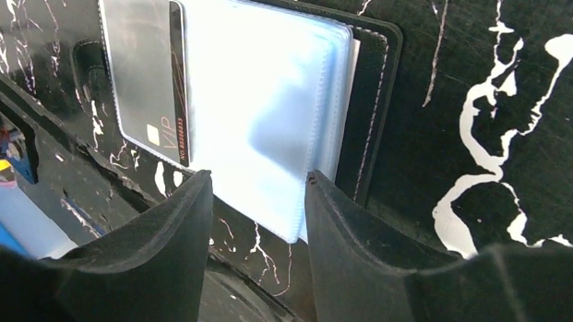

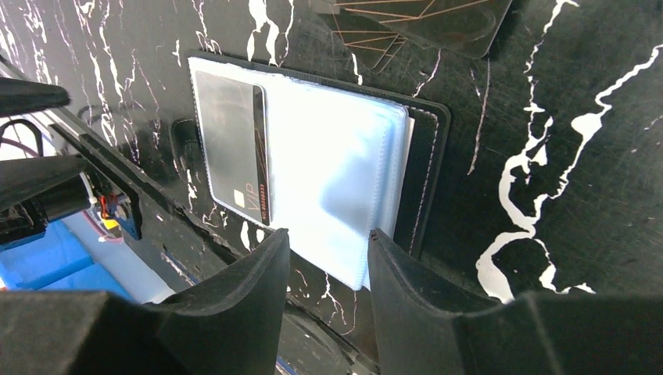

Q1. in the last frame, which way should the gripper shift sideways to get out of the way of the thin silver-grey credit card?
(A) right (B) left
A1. (A)

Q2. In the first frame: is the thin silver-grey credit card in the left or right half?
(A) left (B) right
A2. (A)

